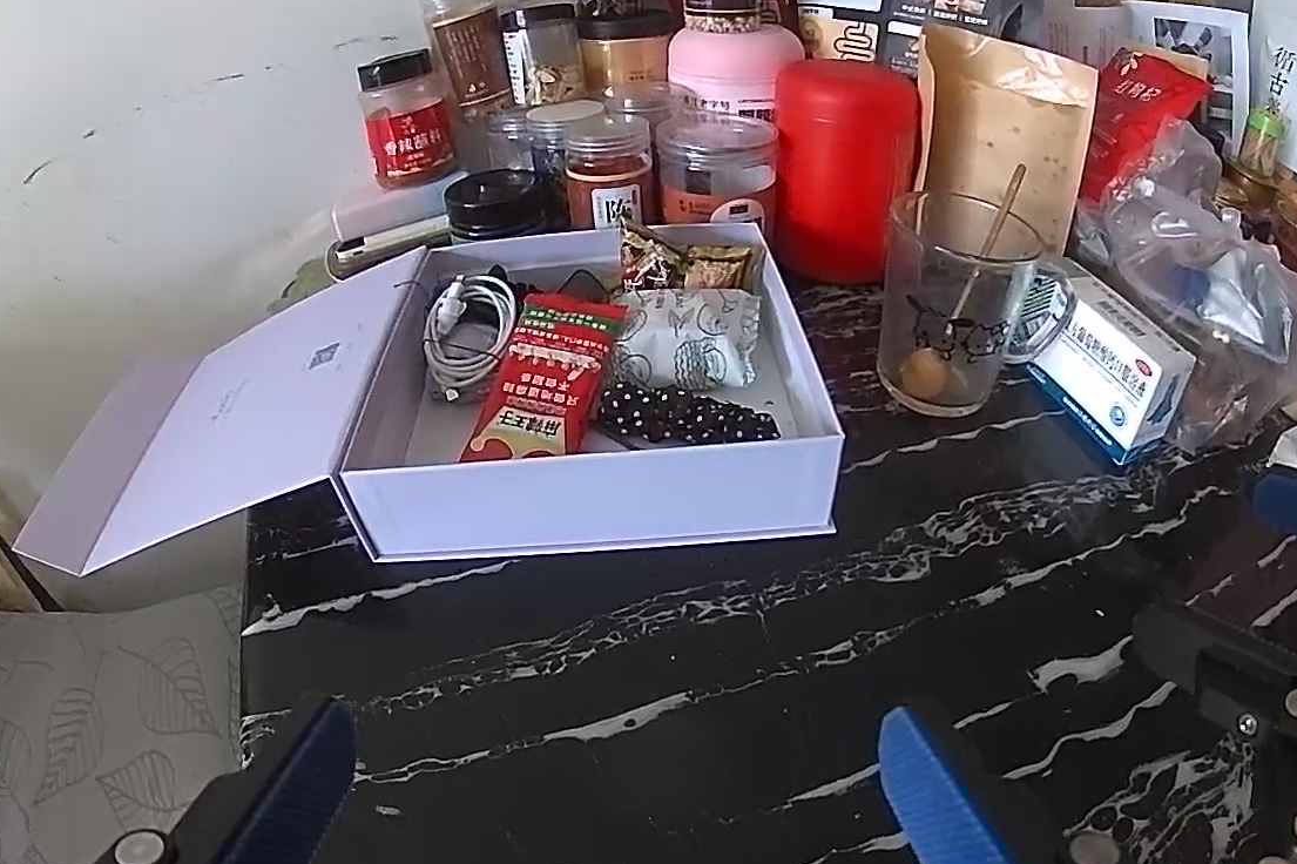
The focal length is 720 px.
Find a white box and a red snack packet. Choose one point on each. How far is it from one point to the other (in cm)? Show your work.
White box: at (313, 393), depth: about 36.2 cm
Red snack packet: at (548, 383), depth: about 38.1 cm
Difference in the image plane: about 12.7 cm
Depth difference = 38.1 - 36.2 = 1.9 cm
Total distance = sqrt(difference in the image plane^2 + depth difference^2) = sqrt(12.7^2 + 1.9^2) = 12.8 cm
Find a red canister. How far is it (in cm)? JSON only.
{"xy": [849, 119], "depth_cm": 41.2}
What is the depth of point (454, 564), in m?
0.343
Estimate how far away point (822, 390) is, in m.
0.325
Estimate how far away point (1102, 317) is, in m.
0.339
